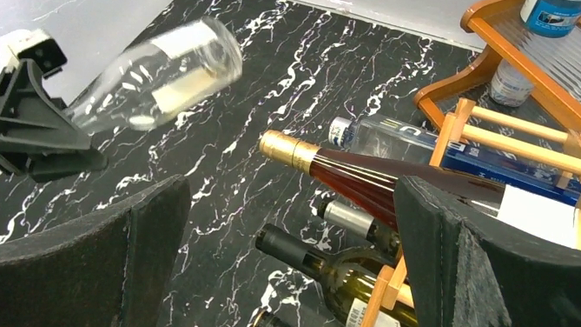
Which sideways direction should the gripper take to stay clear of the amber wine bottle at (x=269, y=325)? right
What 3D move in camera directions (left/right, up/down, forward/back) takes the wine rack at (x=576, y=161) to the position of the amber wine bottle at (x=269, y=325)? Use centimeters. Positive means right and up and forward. [-25.6, -18.4, 10.9]
